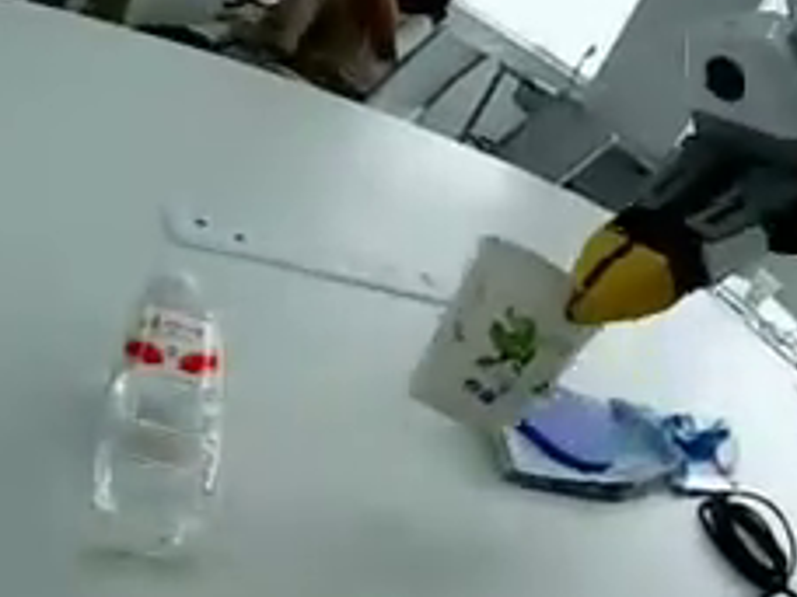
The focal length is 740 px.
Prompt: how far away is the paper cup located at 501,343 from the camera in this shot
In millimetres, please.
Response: 325 millimetres

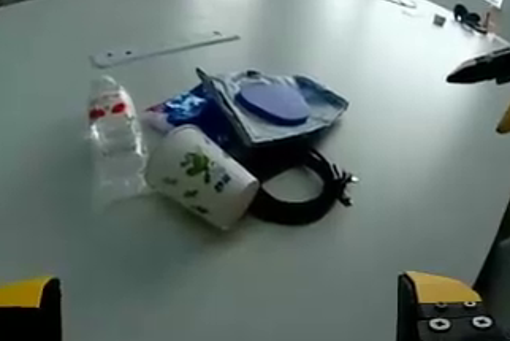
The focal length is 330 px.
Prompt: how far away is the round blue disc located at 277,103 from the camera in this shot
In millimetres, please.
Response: 403 millimetres

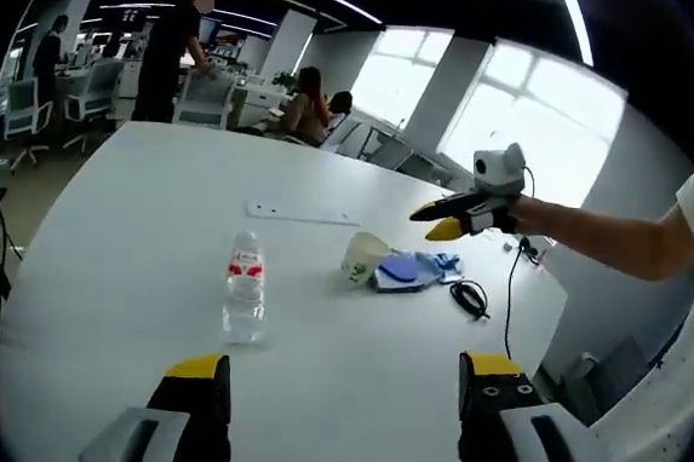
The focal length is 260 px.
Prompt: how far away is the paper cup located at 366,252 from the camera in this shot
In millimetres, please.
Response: 421 millimetres

